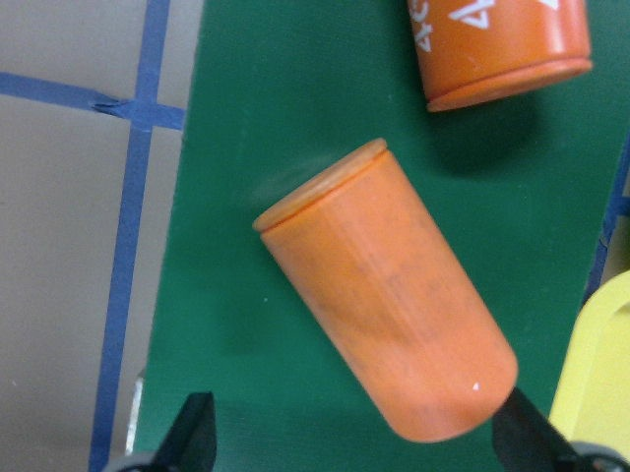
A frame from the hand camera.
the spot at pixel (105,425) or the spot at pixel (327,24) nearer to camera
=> the spot at pixel (327,24)
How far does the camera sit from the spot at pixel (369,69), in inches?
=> about 5.9 in
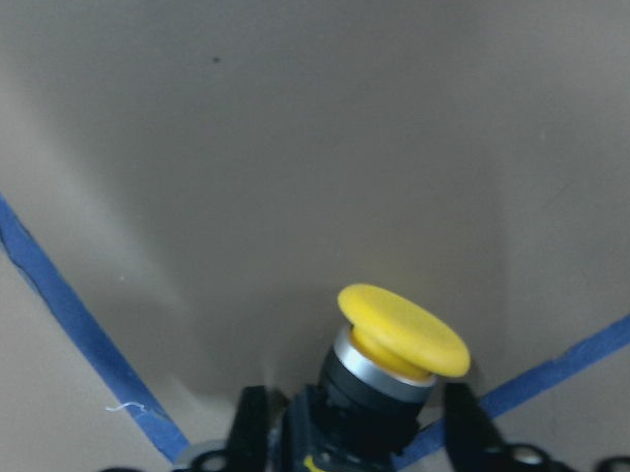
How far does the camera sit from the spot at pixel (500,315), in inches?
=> about 6.1 in
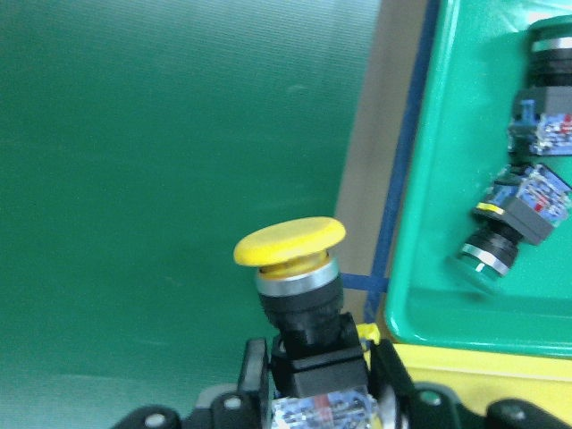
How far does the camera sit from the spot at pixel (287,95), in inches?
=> about 9.5 in
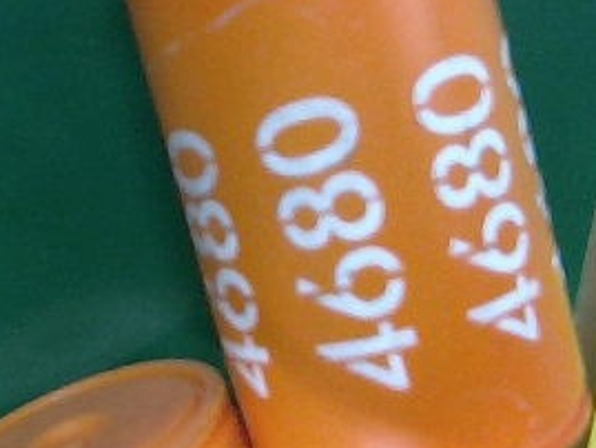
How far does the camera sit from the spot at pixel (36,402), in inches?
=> about 6.2 in
